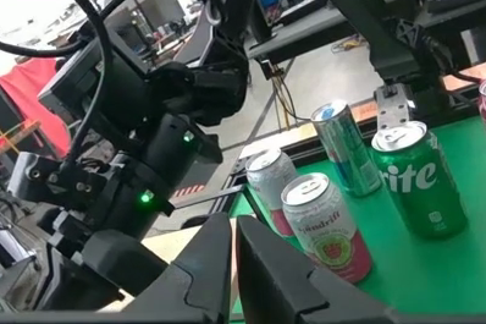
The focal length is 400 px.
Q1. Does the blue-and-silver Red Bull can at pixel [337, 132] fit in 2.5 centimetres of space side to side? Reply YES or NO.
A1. NO

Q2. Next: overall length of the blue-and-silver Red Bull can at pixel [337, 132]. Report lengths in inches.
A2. 5.5

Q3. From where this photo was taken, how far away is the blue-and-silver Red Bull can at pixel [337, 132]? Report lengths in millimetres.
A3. 532

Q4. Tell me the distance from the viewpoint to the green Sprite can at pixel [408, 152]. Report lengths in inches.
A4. 15.6

